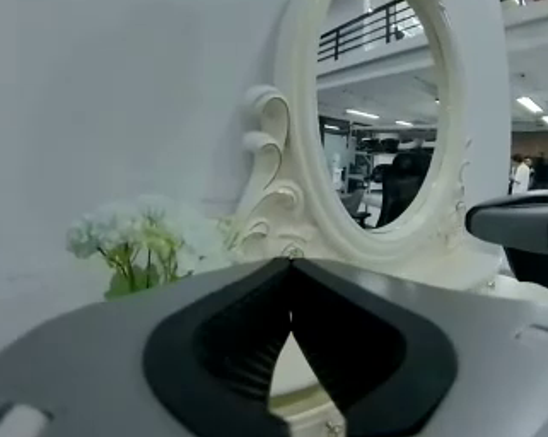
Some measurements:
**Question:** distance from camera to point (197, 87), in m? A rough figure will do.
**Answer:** 0.32 metres

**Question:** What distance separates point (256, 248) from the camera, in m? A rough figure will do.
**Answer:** 0.38 metres

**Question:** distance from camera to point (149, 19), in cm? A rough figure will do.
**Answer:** 26 centimetres

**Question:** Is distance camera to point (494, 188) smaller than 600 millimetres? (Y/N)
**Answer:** N

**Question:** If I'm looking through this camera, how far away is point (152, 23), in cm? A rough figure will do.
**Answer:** 27 centimetres

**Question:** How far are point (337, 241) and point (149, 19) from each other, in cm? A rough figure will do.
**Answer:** 45 centimetres

